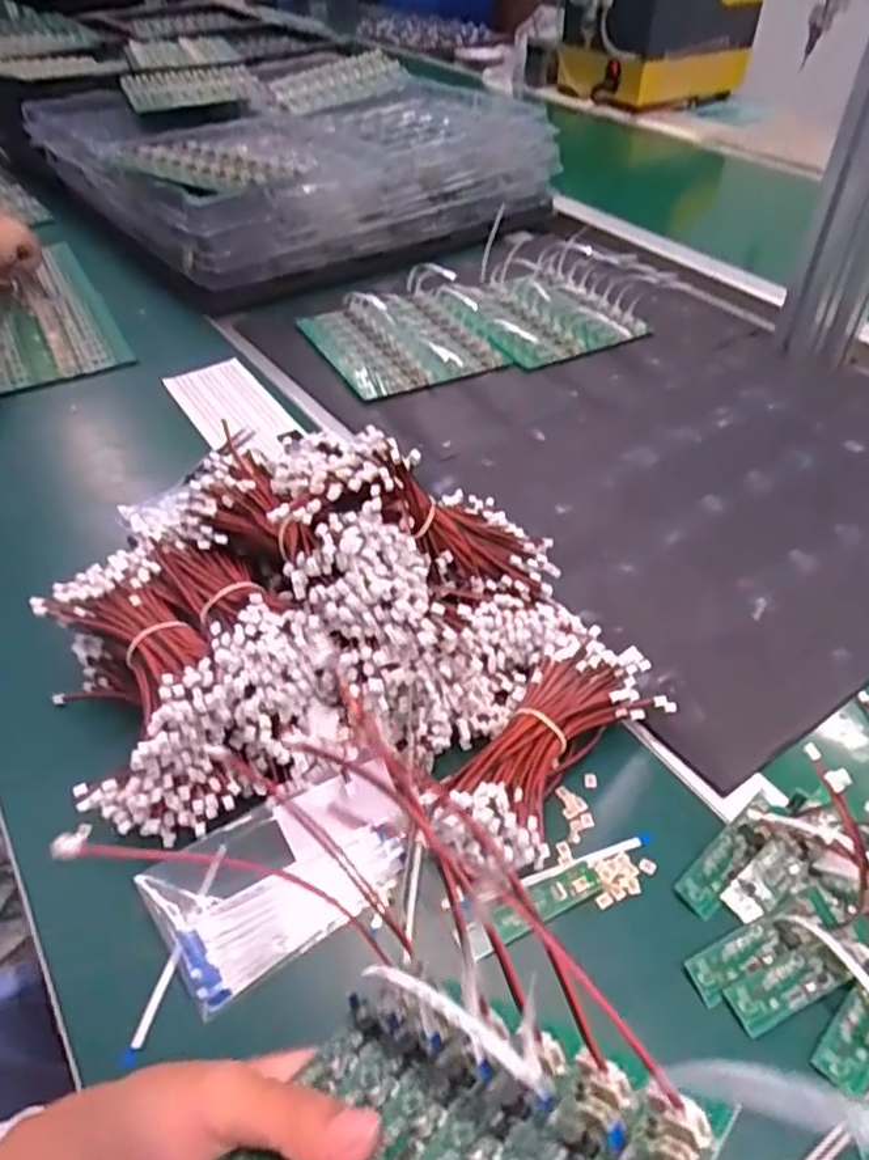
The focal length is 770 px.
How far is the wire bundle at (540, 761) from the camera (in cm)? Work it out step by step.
Opposite edges: (641, 653), (460, 854)
Real size ~ 16.0 cm
Size in pixels = sqrt((641 - 460)**2 + (854 - 653)**2) = 270 px
Depth = focal length * real size / size in pixels = 770 * 16.0 / 270 = 45.6 cm
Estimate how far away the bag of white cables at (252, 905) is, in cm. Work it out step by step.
Opposite edges: (167, 947), (402, 817)
Real size ~ 14.6 cm
Size in pixels = sqrt((402 - 167)**2 + (947 - 817)**2) = 269 px
Depth = focal length * real size / size in pixels = 770 * 14.6 / 269 = 41.8 cm
